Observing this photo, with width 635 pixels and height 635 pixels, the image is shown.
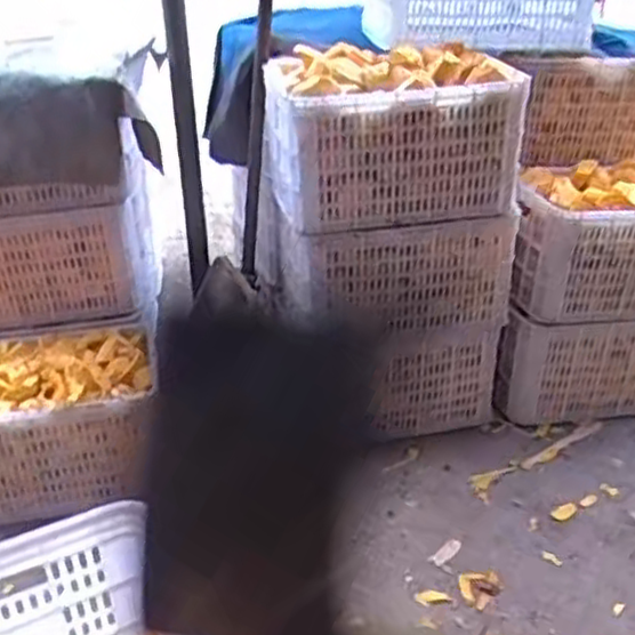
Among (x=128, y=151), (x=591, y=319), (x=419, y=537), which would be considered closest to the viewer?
(x=419, y=537)

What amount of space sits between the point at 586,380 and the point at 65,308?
1.308 metres

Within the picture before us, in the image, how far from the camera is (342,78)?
5.890 ft

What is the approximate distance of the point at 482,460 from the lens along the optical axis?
6.192ft

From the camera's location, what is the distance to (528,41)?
241.4 centimetres

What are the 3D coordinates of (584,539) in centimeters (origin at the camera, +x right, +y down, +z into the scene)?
(54.5, 45.4, 163.7)

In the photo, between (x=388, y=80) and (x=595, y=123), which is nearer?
(x=388, y=80)

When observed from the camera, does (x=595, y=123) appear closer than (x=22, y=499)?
No

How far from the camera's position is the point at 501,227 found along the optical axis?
186.7 centimetres

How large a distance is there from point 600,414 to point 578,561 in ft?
1.938

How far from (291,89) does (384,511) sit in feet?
3.027

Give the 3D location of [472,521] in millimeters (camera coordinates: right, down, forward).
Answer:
(322, 424, 1671)

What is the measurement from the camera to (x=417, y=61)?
1.919 m

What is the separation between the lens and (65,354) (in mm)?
1791

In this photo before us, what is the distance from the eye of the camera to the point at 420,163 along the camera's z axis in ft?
5.774

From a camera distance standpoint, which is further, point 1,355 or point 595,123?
point 595,123

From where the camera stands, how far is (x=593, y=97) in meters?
2.415

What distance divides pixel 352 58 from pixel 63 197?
74.0 centimetres

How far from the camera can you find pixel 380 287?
71.61 inches

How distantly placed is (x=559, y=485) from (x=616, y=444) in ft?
0.946

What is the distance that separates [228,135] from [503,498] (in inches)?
46.59

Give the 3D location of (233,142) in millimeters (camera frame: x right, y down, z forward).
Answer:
(-220, -459, 2177)

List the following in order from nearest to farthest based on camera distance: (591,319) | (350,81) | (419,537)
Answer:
(419,537) → (350,81) → (591,319)
